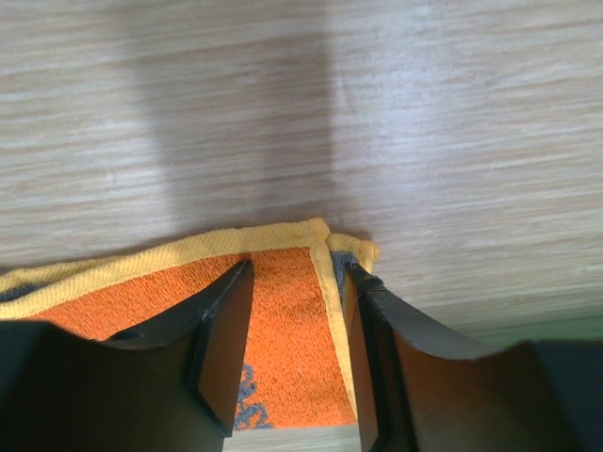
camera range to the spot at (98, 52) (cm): 10.7
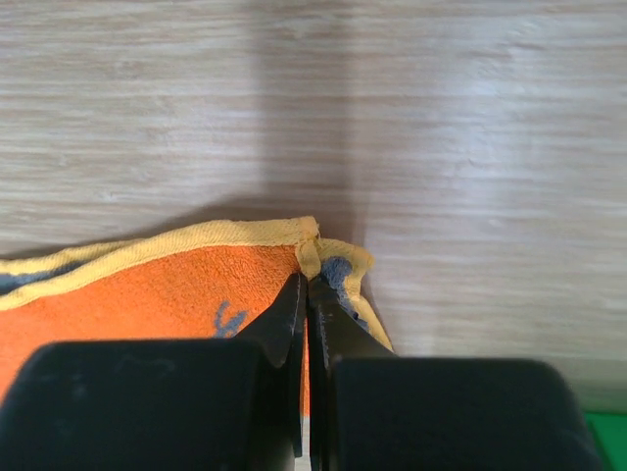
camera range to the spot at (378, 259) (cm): 16.4
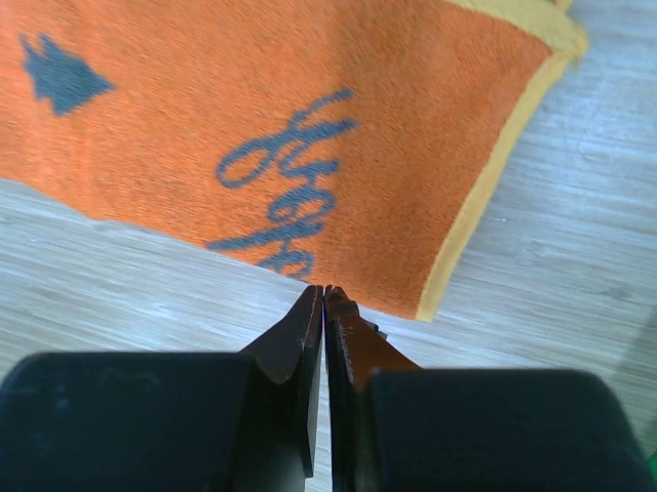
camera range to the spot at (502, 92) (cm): 12.0
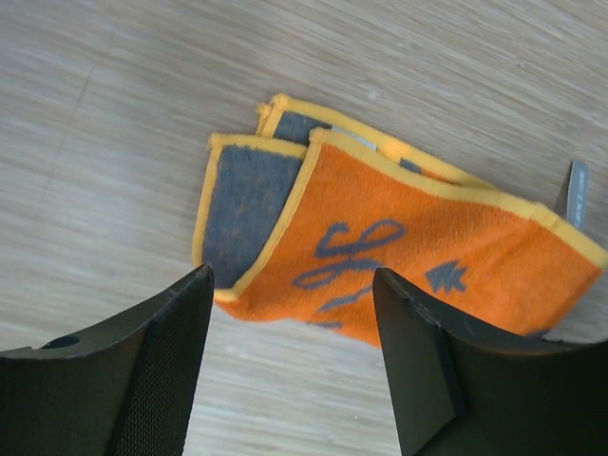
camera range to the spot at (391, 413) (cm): 29.0
